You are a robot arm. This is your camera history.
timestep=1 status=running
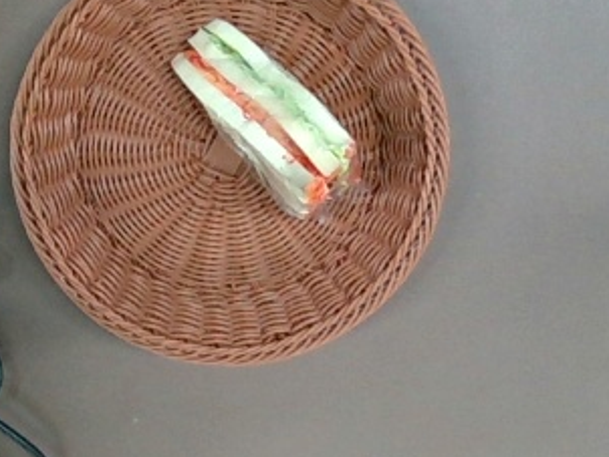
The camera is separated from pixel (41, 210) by 522 mm.
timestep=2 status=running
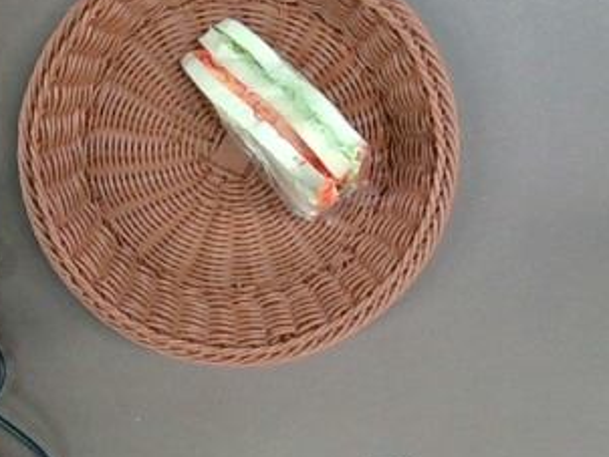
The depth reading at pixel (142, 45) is 533 mm.
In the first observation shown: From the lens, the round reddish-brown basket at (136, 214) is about 564 mm away.
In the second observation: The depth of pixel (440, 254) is 608 mm.
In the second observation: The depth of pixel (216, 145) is 553 mm.
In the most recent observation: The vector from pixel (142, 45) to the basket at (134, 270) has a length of 163 mm.
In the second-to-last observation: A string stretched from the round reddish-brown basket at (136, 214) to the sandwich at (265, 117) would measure 147 mm.
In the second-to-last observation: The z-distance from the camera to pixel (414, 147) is 540 mm.
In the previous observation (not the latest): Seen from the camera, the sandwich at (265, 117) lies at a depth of 472 mm.
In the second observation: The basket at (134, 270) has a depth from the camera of 566 mm.
